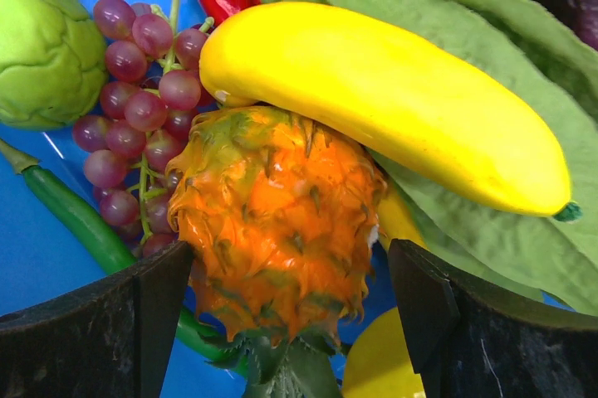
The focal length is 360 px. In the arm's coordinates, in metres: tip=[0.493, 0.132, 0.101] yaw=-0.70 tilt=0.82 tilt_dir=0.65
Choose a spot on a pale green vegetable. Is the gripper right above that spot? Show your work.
Pale green vegetable: pixel (28, 49)
Going straight down, the gripper lands at: (290, 245)
Gap right in the picture ≈ -0.096 m
Gap up in the picture ≈ 0.077 m
Picture right, in the arm's axes = (cos(yaw), sin(yaw)) = (cos(-0.70), sin(-0.70)) = (0.765, -0.644)
Picture up, in the arm's axes = (-sin(yaw), cos(yaw)) = (0.644, 0.765)
Move = gap right × picture right + gap up × picture up = -0.096 × (0.765, -0.644) + 0.077 × (0.644, 0.765) = (-0.024, 0.121) m
New position = tip + move = (0.493, 0.132) + (-0.024, 0.121) = (0.469, 0.253) m
Length of the move = √((-0.024)² + 0.121²) = 0.123 m
Lined up (within 0.02 m)? 0.123 ≥ 0.02, so no
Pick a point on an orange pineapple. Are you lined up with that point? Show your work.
Orange pineapple: pixel (278, 194)
Going straight down, the gripper lands at: (290, 245)
Gap right in the picture ≈ -0.009 m
Gap up in the picture ≈ 0.023 m
Picture right, in the arm's axes = (cos(yaw), sin(yaw)) = (cos(-0.70), sin(-0.70)) = (0.765, -0.644)
Picture up, in the arm's axes = (-sin(yaw), cos(yaw)) = (0.644, 0.765)
Move = gap right × picture right + gap up × picture up = -0.009 × (0.765, -0.644) + 0.023 × (0.644, 0.765) = (0.008, 0.023) m
New position = tip + move = (0.493, 0.132) + (0.008, 0.023) = (0.501, 0.155) m
Length of the move = √(0.008² + 0.023²) = 0.024 m
Lined up (within 0.02 m)? 0.024 ≥ 0.02, so no
